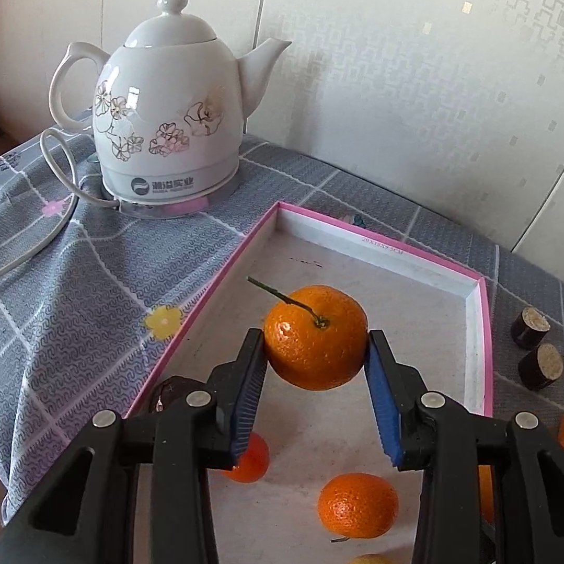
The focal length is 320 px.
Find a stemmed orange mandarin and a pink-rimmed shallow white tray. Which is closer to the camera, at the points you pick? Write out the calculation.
Stemmed orange mandarin: at (315, 337), depth ≈ 10.6 cm
Pink-rimmed shallow white tray: at (483, 338), depth ≈ 20.2 cm
Comparison: 10.6 < 20.2
Closer to the camera: stemmed orange mandarin
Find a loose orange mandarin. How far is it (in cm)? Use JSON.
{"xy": [357, 506], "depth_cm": 10.8}
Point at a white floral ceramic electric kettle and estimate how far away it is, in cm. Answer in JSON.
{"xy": [168, 111], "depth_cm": 20.9}
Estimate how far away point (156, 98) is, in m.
0.202
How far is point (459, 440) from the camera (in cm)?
6.0
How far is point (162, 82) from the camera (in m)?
0.200
